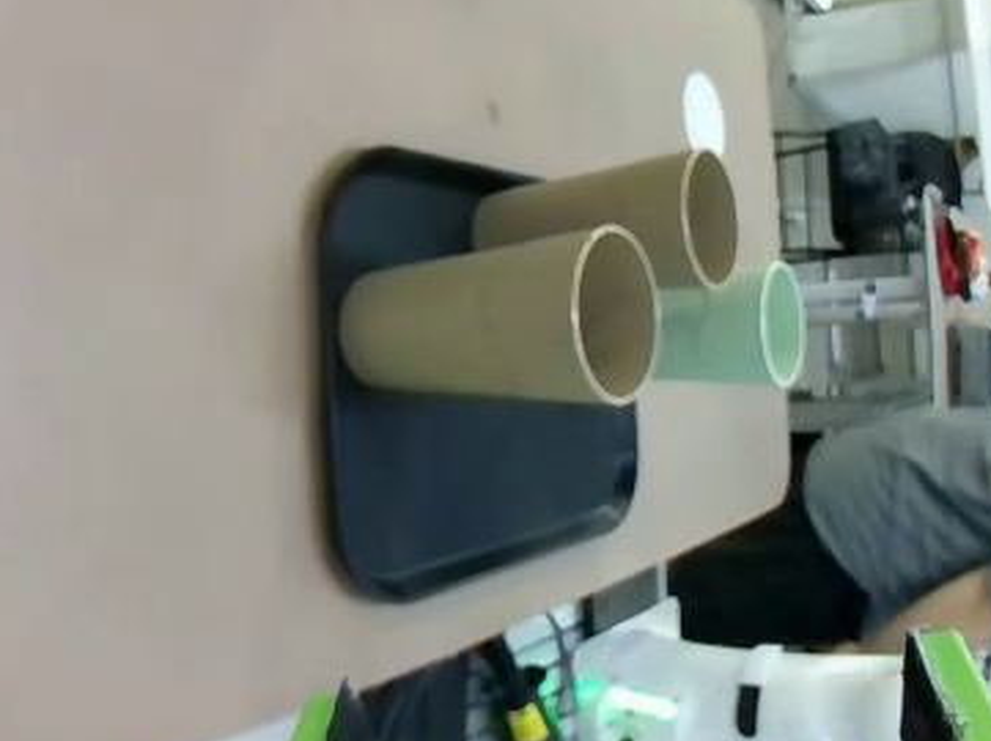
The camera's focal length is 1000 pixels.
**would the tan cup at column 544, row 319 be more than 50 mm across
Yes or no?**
Yes

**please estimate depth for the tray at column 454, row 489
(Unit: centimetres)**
About 61.2 cm

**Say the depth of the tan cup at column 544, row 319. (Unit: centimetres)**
About 45.4 cm

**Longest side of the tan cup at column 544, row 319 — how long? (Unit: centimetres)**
About 17.0 cm

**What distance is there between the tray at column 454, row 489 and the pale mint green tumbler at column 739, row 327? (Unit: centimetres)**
About 21.2 cm

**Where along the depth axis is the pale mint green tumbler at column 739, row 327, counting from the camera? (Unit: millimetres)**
About 651 mm

